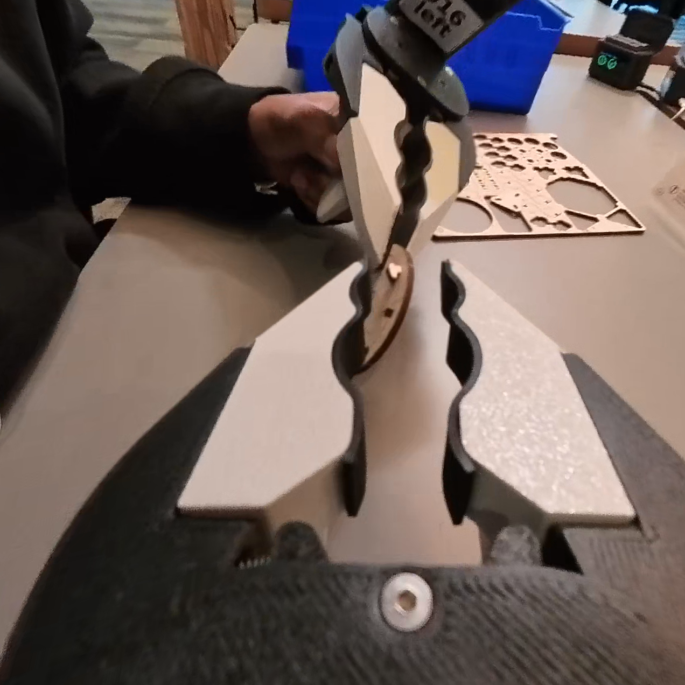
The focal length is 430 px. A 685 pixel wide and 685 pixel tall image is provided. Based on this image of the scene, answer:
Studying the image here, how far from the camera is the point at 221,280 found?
0.917 feet

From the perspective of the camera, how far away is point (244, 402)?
0.282 feet

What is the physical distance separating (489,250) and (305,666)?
0.971ft

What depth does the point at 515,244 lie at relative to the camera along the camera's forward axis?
30.7 cm

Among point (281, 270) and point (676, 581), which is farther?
point (281, 270)

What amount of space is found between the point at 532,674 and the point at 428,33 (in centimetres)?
27.7

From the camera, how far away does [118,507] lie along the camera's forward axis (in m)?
0.072

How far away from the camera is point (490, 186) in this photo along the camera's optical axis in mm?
355

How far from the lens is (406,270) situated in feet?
0.488

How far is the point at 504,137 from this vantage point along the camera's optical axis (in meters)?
0.421

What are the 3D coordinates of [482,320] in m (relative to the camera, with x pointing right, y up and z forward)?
(0.034, 0.006, 0.099)

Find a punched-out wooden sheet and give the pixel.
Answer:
(536, 193)

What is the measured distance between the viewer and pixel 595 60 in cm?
56.5

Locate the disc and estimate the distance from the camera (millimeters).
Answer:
(386, 310), 149 millimeters

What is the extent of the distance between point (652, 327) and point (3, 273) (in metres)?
0.360

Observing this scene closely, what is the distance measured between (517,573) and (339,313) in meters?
0.067

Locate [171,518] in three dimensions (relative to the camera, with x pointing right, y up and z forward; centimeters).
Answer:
(-2.3, -2.4, 7.0)
